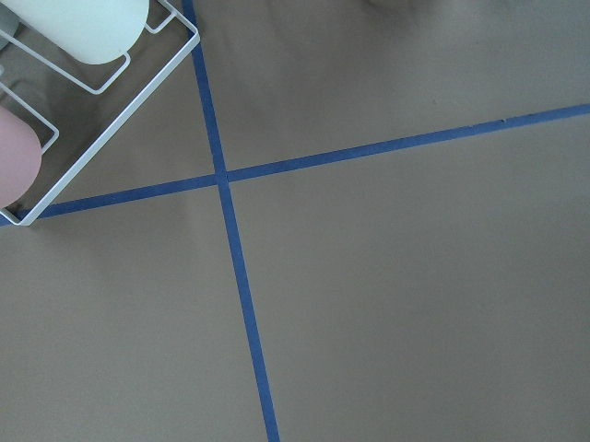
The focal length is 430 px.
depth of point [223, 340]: 371 millimetres
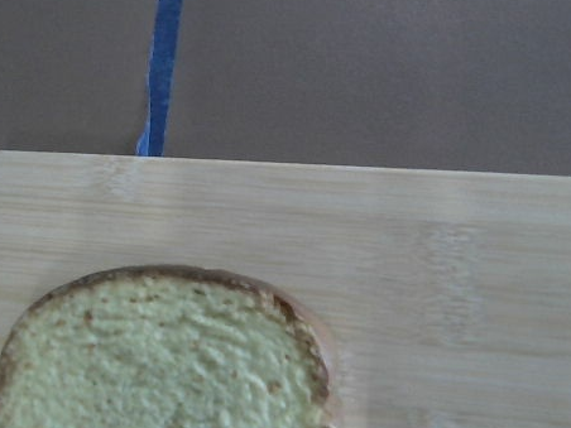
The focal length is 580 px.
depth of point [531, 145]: 206 millimetres
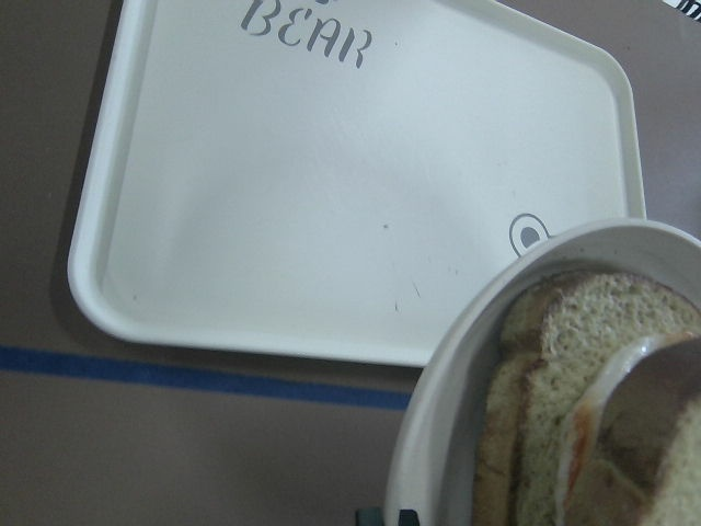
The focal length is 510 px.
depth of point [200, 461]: 240 millimetres
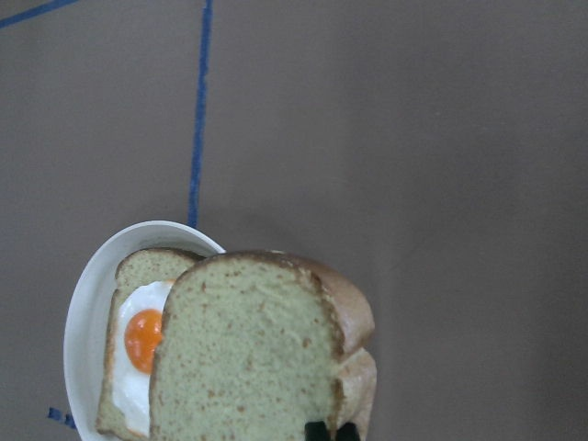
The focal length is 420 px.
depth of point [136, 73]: 370 millimetres
